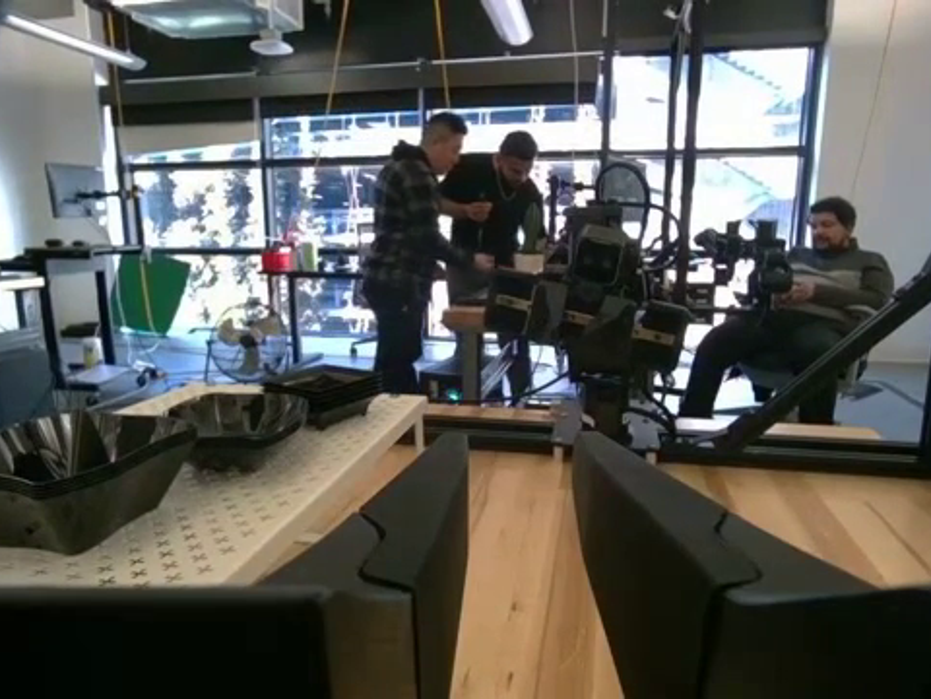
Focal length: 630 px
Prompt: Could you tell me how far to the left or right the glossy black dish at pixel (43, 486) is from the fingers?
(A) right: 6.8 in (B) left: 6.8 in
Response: B

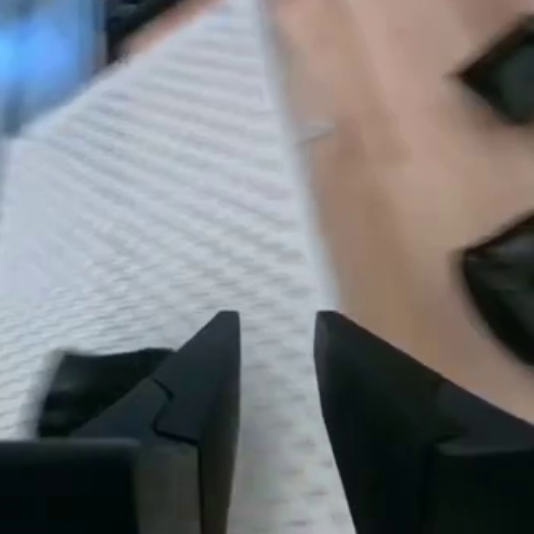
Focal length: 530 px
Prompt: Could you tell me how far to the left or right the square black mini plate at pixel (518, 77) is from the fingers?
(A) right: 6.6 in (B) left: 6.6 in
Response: A

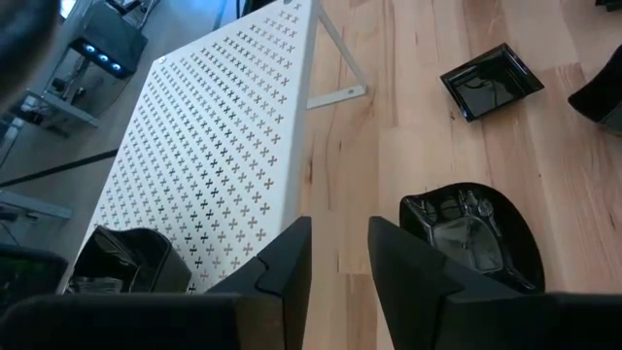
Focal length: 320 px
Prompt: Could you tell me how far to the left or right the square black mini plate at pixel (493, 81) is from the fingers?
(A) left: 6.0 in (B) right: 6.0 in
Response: B

